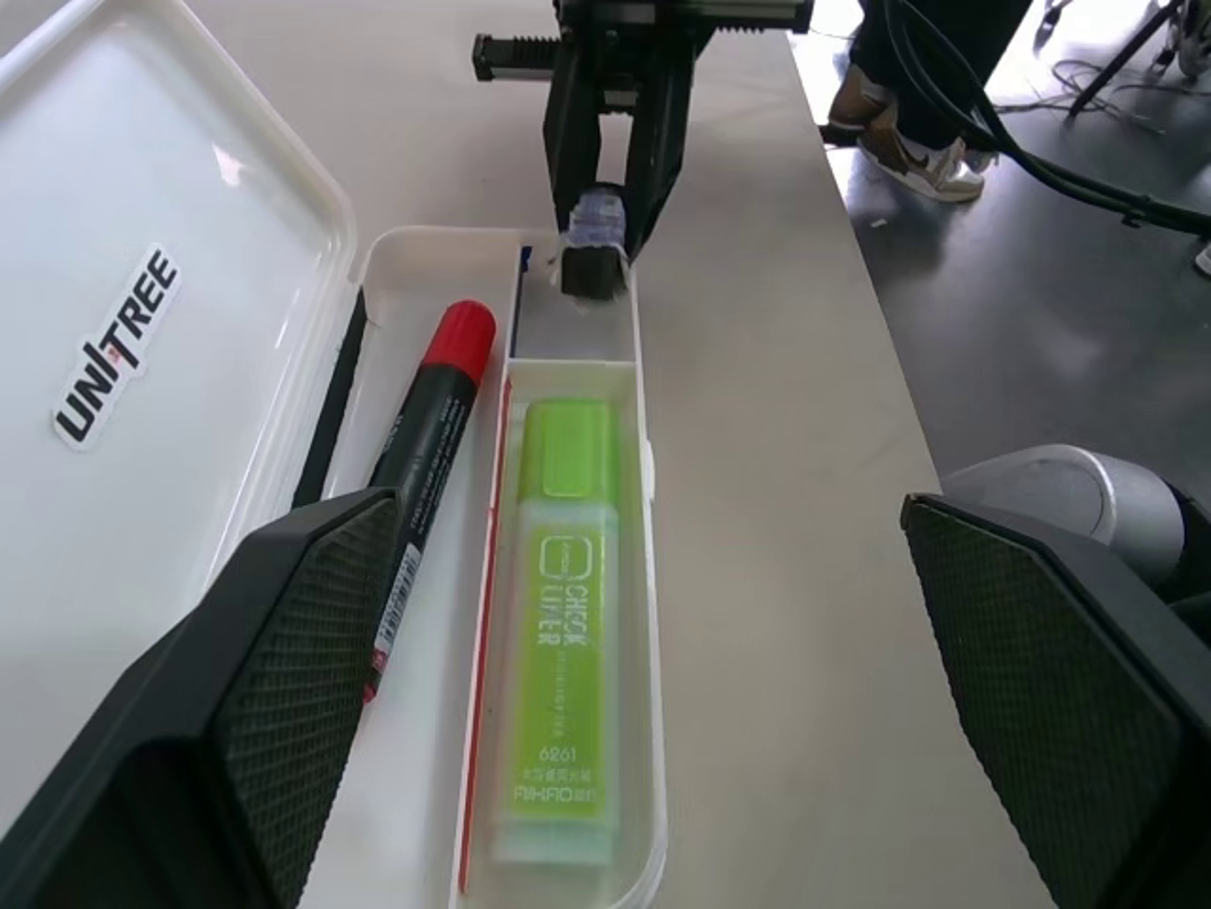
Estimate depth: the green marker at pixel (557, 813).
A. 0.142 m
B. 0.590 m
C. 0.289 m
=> A
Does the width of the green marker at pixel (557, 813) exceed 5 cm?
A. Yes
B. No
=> B
